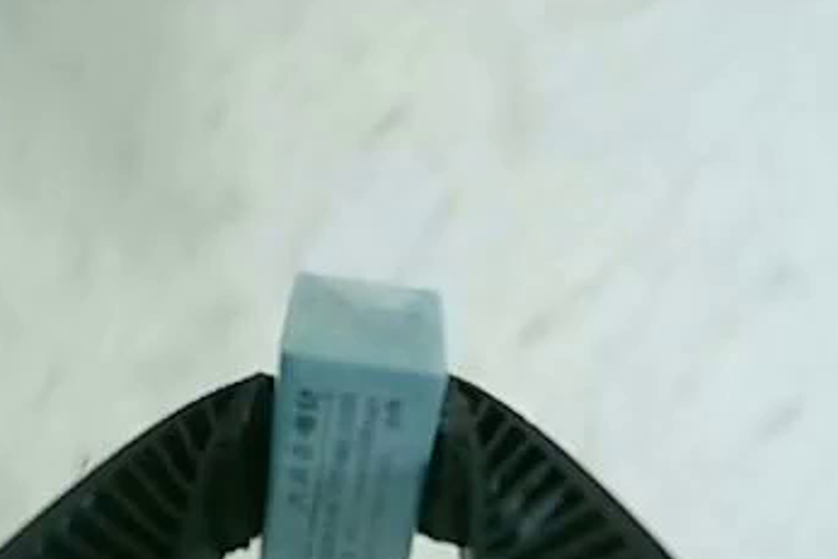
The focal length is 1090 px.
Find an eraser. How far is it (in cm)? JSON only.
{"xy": [345, 514], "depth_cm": 12.3}
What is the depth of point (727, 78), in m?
0.250
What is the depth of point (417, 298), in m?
0.129
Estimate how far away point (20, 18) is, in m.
0.208
